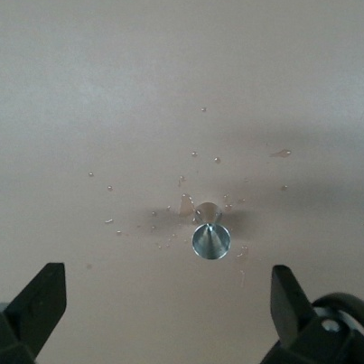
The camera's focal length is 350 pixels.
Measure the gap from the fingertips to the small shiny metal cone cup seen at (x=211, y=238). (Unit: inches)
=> Approx. 11.0 inches.
